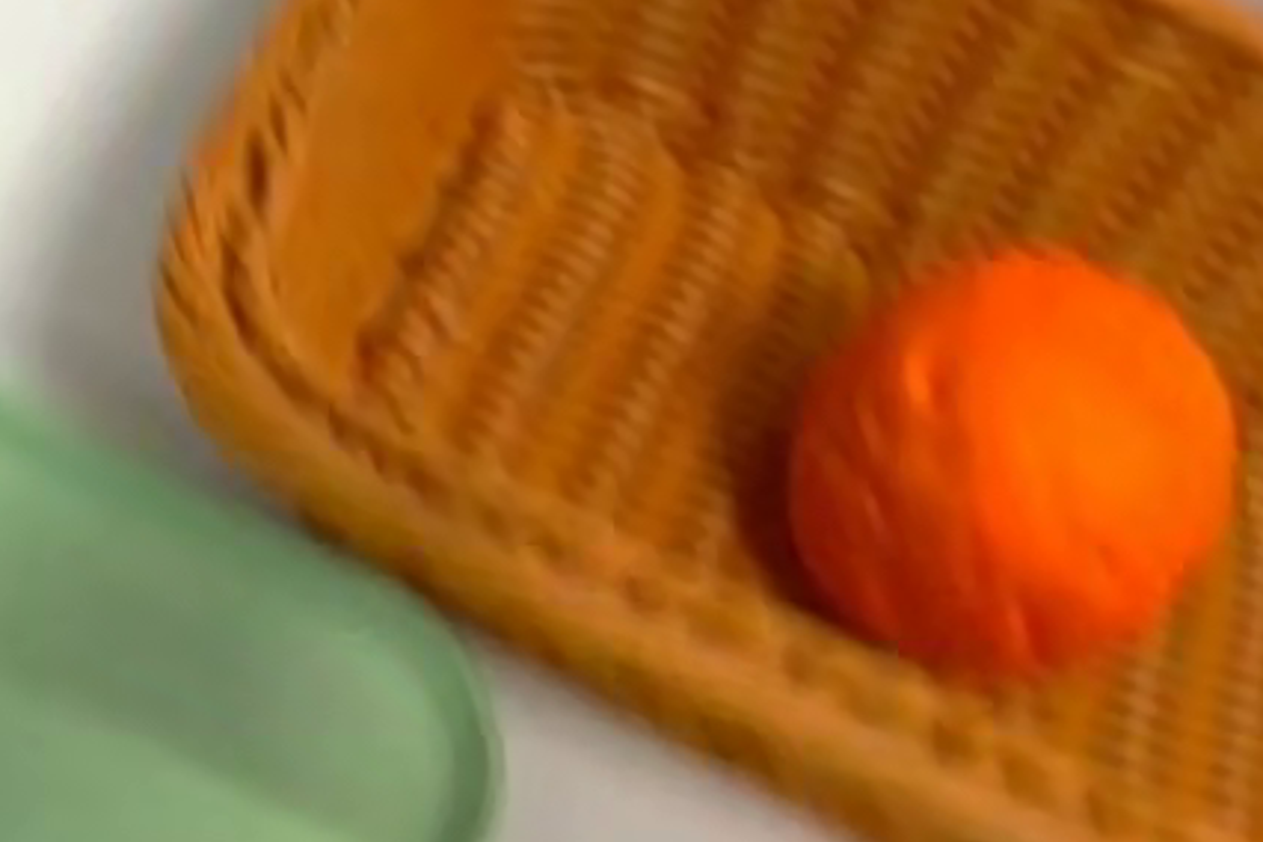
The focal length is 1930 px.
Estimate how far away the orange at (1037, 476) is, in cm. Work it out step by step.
True span ≈ 7.4 cm
Edges: (805, 374), (1214, 554)
Span in pixels = √((1214 − 805)² + (554 − 374)²) = 447 px
Depth = focal length × true span / span in pixels = 1930 × 7.4 / 447 = 32.0 cm
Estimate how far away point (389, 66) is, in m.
0.336
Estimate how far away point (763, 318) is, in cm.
40.4
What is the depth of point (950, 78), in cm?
40.1
